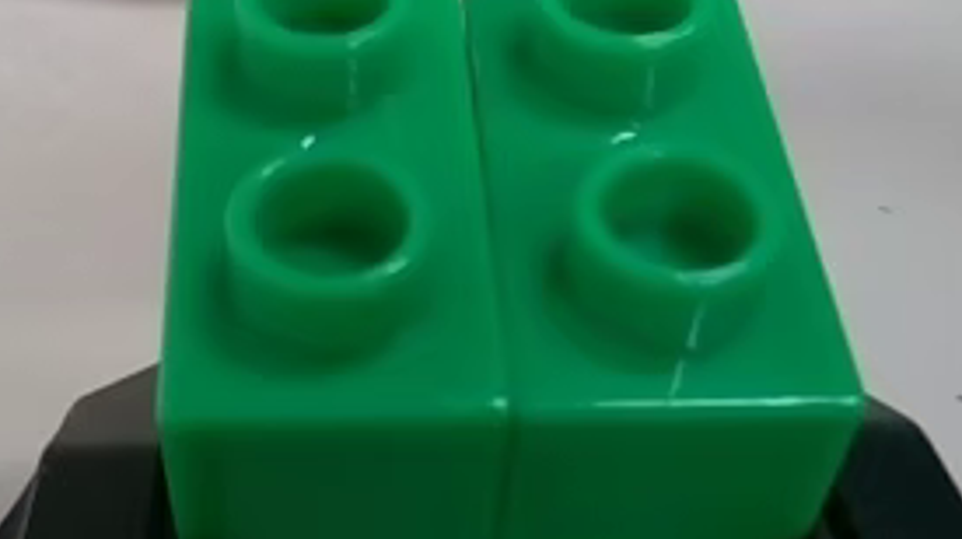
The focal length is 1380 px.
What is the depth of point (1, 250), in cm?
10.2
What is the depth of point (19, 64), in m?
0.12
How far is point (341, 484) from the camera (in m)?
0.06
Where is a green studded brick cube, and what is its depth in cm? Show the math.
Position in the image: (330, 414)
Edges: (168, 292), (493, 271)
Size in pixels = √((493 - 168)² + (292 - 271)²) = 326 px
Real size ≈ 1.5 cm
Distance = focal length · real size / size in pixels = 1380 · 1.5 / 326 = 6.3 cm
